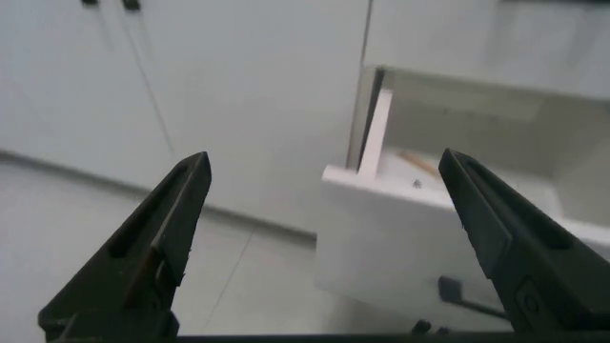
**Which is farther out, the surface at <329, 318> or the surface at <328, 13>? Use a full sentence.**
Of the surface at <329, 318> and the surface at <328, 13>, the camera is farther from the surface at <329, 318>.

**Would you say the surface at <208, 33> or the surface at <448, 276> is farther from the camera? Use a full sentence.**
Comparing the surface at <208, 33> with the surface at <448, 276>, the object at greater depth is the surface at <208, 33>.

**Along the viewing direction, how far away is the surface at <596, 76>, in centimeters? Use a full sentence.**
The photo places the surface at <596, 76> at a depth of 36.5 cm.

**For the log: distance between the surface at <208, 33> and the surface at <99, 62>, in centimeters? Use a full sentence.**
The straight-line distance between the surface at <208, 33> and the surface at <99, 62> is 25.3 cm.

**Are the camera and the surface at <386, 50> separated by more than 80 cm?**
No.

